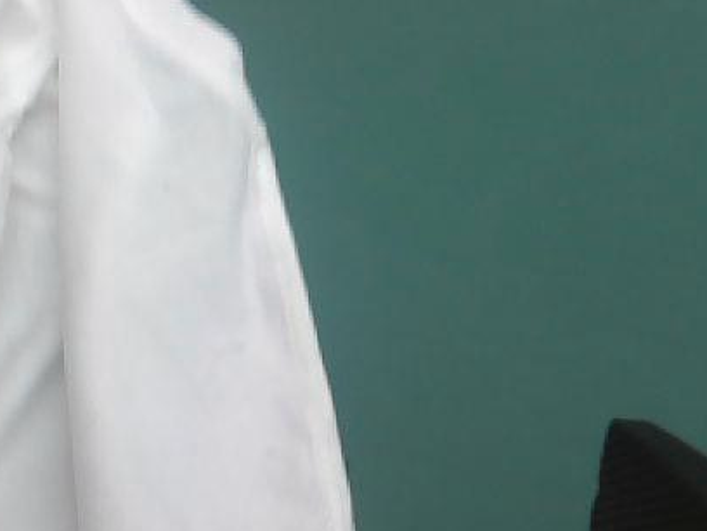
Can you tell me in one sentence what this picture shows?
A piece of white fabric with soft folds lies on the left over a plain green surface, with a dark, ridged object poking in at the lower right corner.

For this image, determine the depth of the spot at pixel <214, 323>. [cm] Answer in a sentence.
The spot at pixel <214, 323> has a depth from the camera of 33.3 cm.

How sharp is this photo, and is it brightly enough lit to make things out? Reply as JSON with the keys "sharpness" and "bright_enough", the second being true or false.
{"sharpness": "slightly soft", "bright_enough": true}

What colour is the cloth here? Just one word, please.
White

